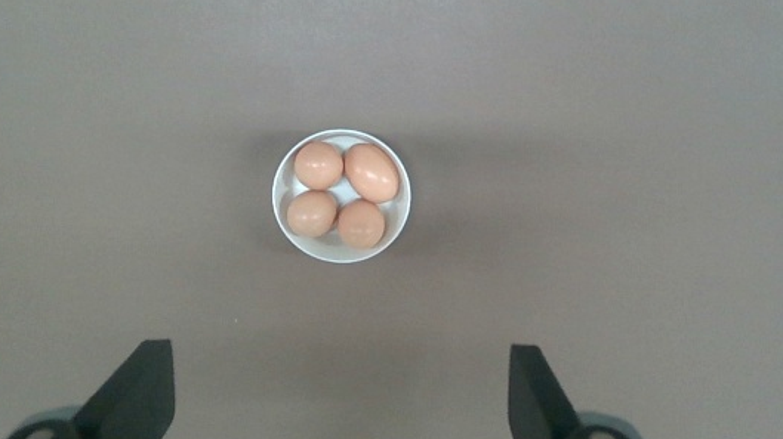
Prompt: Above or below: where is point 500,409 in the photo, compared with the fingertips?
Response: Below

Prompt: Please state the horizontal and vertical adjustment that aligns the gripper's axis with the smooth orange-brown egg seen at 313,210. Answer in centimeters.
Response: Left 4.7 cm and down 3.0 cm

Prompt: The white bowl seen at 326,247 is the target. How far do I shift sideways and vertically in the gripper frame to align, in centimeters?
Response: Left 3.7 cm and down 6.6 cm

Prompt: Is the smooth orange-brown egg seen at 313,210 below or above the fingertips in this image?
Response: Above

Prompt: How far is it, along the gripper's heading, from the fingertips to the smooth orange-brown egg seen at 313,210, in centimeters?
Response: 32.6 cm

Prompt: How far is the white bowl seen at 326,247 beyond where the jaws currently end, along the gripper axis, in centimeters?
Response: 33.9 cm

